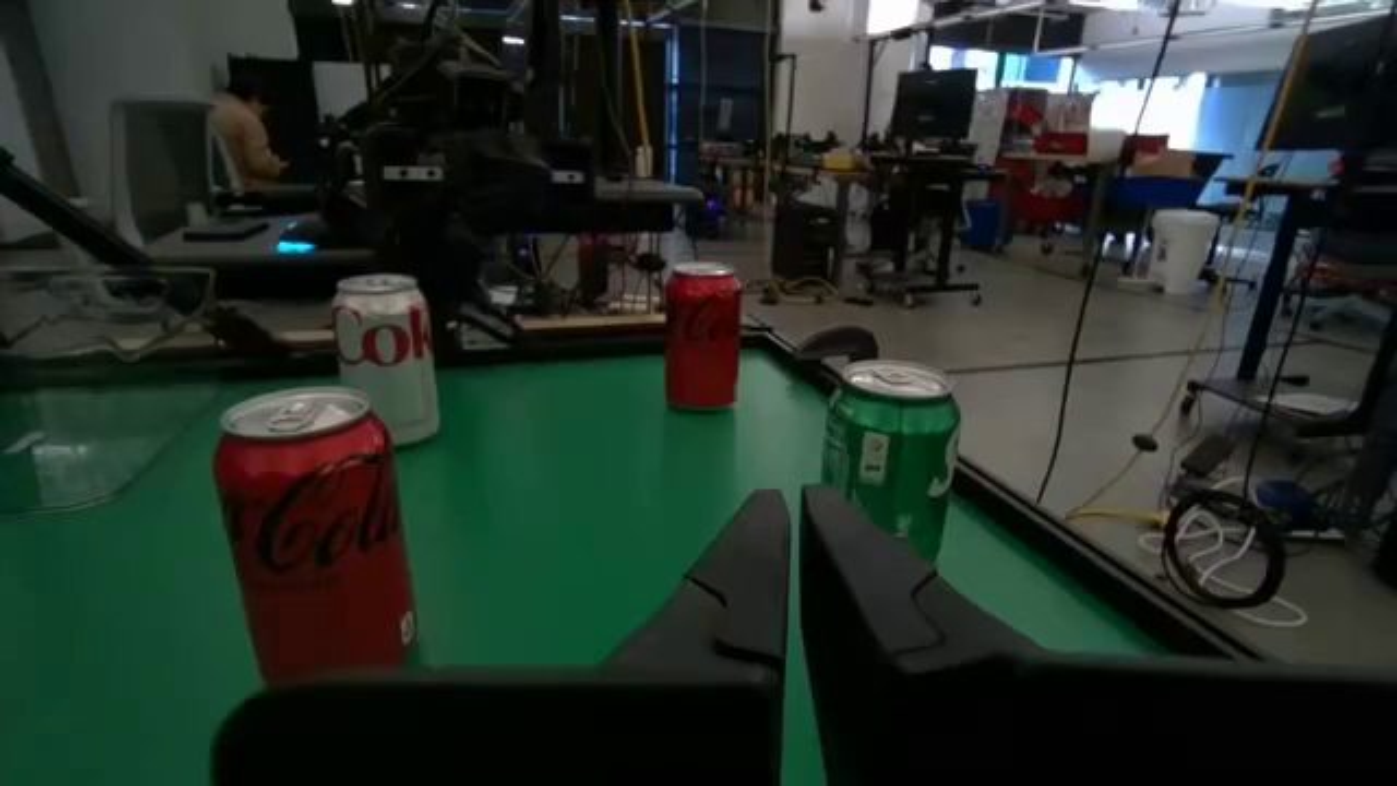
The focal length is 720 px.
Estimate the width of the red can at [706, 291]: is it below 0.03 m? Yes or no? No.
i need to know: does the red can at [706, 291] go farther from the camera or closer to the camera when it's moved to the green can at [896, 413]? closer
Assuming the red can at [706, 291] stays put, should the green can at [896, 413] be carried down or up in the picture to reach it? up
